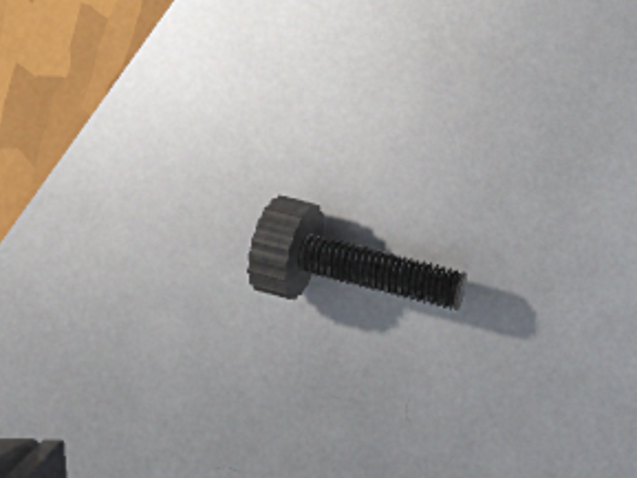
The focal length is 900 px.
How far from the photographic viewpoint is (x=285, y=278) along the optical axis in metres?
0.252

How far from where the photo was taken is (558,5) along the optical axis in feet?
0.798

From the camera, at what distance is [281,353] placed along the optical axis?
0.934ft

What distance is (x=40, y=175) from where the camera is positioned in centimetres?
30.6

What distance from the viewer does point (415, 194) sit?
26.4 cm

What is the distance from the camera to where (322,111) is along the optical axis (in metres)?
0.270

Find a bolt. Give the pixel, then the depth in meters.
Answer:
(305, 252), 0.257 meters
